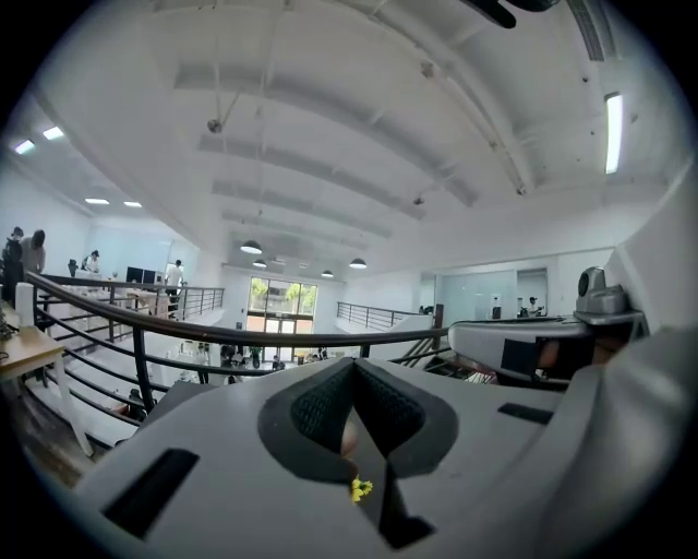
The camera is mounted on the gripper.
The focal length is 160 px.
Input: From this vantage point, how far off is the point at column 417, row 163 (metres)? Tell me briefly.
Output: 2.29 m.
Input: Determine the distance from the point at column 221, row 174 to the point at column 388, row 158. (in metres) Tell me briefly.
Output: Around 3.39 m, point to point.
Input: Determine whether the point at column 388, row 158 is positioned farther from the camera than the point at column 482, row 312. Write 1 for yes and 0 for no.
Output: 0
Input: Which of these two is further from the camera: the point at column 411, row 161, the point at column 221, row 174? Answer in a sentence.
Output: The point at column 221, row 174 is more distant.
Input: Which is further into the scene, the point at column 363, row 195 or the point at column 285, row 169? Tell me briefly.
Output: The point at column 363, row 195, I'd say.
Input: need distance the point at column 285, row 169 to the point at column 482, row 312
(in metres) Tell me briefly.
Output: Roughly 4.83 m in a straight line.
